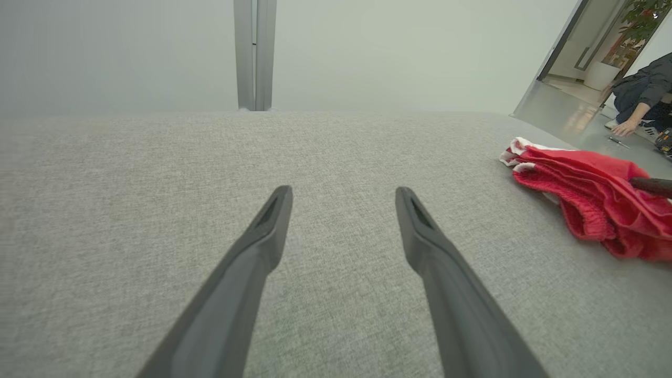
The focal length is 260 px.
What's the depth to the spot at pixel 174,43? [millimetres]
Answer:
Approximately 465 mm.
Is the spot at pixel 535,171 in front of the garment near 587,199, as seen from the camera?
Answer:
No.
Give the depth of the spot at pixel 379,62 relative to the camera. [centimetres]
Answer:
Approximately 66.0 cm.
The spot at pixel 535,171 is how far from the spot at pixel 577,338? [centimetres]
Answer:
Approximately 16.7 cm.
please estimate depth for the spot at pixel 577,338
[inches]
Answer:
Approximately 5.6 in.
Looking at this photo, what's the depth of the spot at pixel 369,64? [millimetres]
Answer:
Approximately 651 mm.
